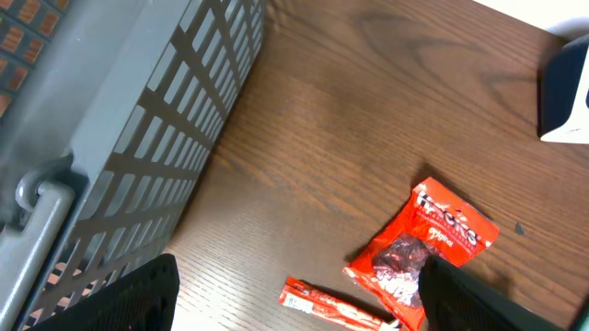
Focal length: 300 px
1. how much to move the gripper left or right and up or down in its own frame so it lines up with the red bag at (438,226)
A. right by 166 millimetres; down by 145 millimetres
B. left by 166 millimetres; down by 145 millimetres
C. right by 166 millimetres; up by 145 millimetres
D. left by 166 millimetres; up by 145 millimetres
A
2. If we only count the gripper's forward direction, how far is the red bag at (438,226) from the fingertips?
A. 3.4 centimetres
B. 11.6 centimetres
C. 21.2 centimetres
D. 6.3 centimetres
C
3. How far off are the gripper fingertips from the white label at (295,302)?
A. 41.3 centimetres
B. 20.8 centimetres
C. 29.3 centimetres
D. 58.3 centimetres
C
